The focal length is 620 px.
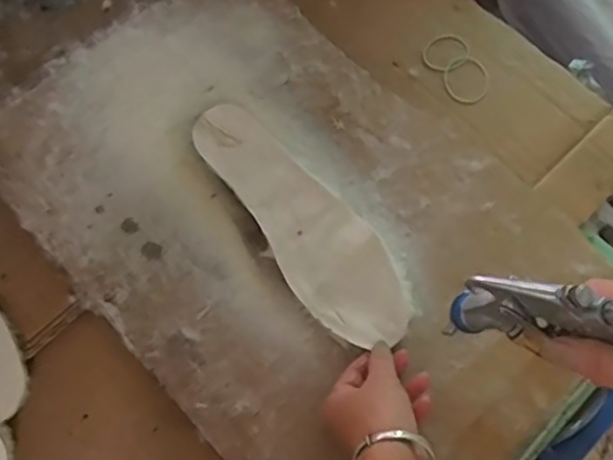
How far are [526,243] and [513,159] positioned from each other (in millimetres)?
93

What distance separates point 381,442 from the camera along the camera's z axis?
433 millimetres

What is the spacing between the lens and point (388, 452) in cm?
42.3

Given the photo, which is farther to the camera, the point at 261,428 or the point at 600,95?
the point at 600,95

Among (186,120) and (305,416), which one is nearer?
(305,416)

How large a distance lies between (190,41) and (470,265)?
35.9 cm

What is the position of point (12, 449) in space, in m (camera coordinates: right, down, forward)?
(-0.236, 0.176, 0.497)

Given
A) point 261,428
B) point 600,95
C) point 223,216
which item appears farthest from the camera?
point 600,95

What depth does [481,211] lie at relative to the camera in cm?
59.2

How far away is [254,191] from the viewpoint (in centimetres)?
56.6

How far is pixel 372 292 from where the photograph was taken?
54.9cm

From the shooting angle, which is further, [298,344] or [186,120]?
[186,120]

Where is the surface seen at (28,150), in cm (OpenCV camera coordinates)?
(-26.3, -7.5, 58.5)

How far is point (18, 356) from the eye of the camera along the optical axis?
1.713ft

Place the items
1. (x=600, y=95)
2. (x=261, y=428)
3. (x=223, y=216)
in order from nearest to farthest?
(x=261, y=428), (x=223, y=216), (x=600, y=95)

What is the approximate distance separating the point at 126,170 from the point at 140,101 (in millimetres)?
74

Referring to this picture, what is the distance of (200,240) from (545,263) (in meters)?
0.319

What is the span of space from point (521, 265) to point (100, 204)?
394 mm

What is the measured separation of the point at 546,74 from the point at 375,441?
1.459ft

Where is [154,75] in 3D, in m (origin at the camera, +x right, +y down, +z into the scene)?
(-0.153, -0.155, 0.620)

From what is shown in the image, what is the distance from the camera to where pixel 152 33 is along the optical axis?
0.635 metres

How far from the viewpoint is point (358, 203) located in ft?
1.930

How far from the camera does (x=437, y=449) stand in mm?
520
